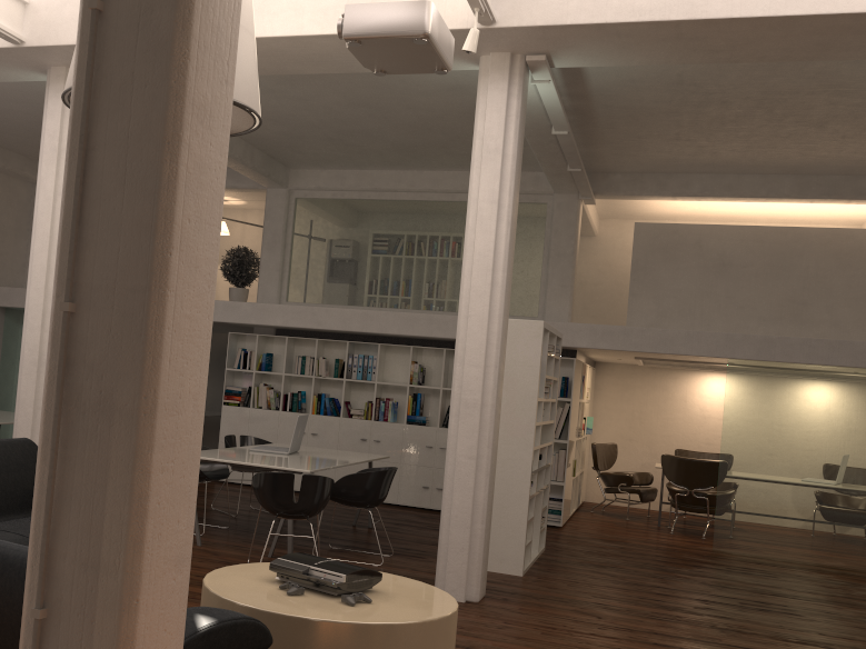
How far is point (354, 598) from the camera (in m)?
5.93
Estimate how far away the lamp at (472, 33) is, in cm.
794.5
